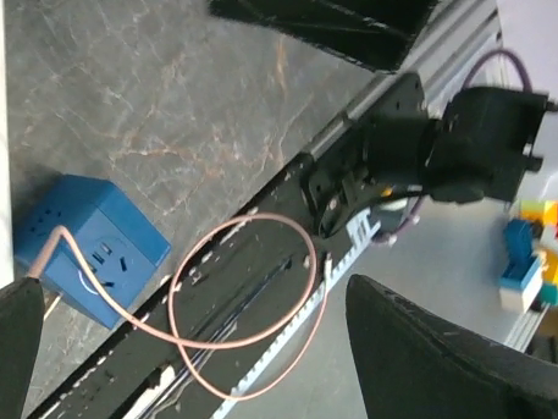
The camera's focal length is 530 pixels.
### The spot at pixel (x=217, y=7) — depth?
20.8 cm

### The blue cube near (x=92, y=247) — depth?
25.8 cm

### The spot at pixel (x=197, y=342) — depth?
39.7 cm

